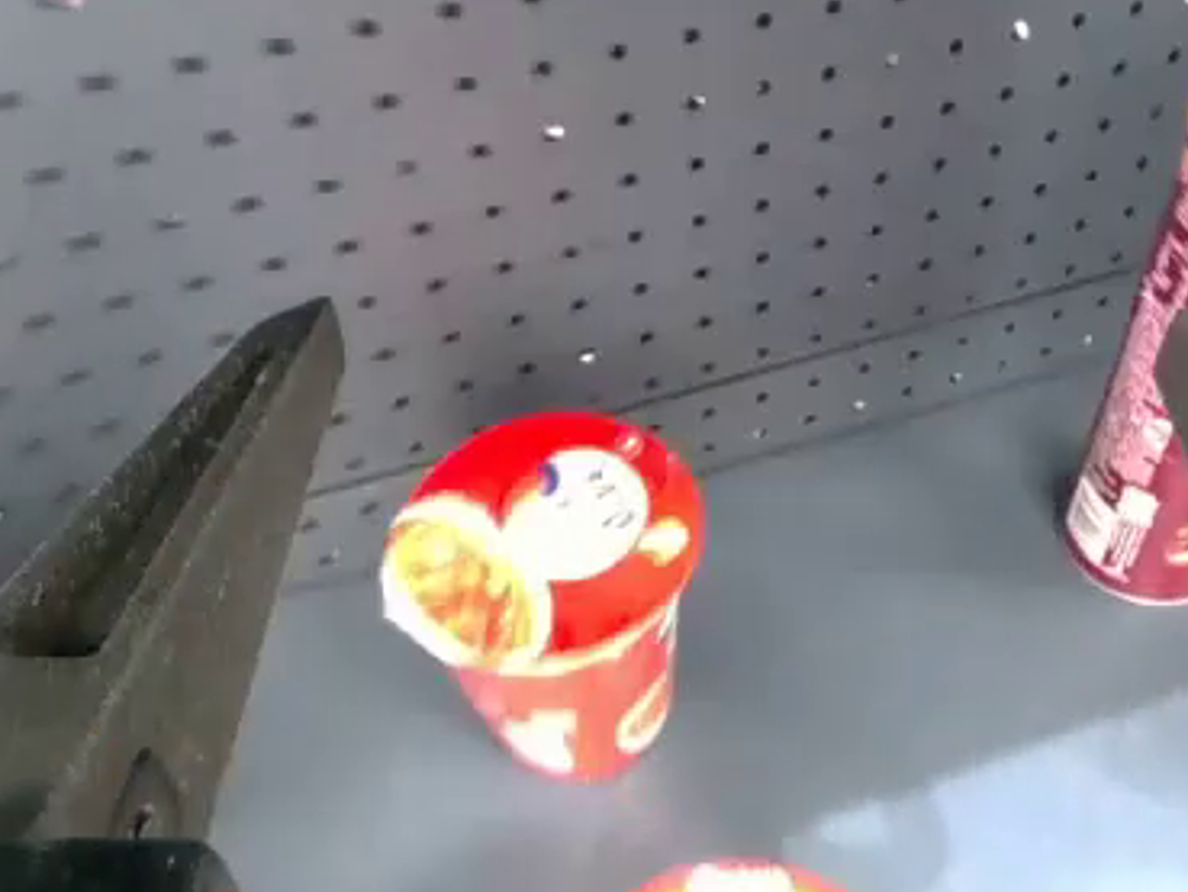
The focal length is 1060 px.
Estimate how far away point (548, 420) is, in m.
0.358
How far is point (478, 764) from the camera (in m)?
0.382
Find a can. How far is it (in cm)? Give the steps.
Location: (542, 558)
Edge pixels: (383, 559), (677, 615)
Size in the image = √((677 - 383)² + (615 - 559)²) = 299 px
True size ≈ 9.1 cm
Distance = focal length · true size / size in the image = 1060 · 9.1 / 299 = 32.3 cm
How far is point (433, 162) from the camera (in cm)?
33.7
